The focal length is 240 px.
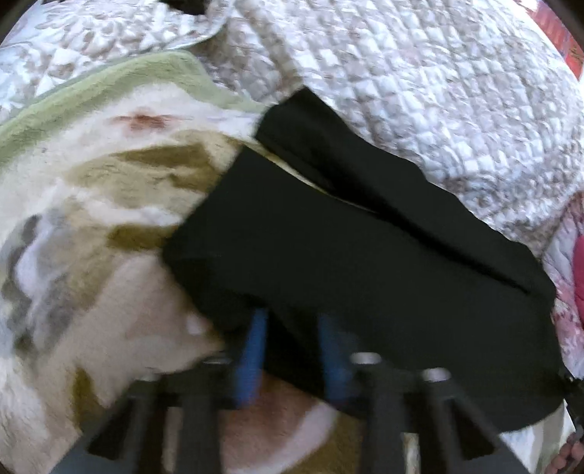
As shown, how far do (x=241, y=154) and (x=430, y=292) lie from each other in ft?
0.585

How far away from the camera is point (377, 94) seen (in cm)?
28.4

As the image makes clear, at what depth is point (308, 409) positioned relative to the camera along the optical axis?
0.092 meters

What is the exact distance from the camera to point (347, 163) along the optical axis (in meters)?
0.192

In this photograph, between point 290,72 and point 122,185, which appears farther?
point 290,72

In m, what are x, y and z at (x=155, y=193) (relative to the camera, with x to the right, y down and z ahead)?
(-0.077, -0.026, 0.117)

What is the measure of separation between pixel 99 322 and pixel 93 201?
67 mm

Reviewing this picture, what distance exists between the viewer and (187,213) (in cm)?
12.4

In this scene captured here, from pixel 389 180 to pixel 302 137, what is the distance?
98 millimetres

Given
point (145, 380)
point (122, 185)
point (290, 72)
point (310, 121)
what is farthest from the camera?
point (290, 72)

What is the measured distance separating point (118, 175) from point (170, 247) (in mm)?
60

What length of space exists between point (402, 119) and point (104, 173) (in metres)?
0.362

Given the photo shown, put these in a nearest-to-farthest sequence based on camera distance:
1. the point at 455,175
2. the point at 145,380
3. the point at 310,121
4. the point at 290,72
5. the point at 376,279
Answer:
the point at 145,380, the point at 376,279, the point at 310,121, the point at 290,72, the point at 455,175

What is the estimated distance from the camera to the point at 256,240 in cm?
12.8

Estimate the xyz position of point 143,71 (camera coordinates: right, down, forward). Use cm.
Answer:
(-15.7, -18.0, 16.9)

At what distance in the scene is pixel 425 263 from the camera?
18.2 centimetres

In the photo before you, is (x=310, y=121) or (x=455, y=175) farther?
(x=455, y=175)

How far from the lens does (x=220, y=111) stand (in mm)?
224

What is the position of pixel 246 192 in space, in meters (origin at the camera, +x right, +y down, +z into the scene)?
(-0.029, -0.029, 0.149)

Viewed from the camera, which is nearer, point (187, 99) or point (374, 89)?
point (187, 99)

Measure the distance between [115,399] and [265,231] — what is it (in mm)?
117

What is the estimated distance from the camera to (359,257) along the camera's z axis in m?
0.153

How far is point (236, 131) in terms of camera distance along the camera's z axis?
0.556ft
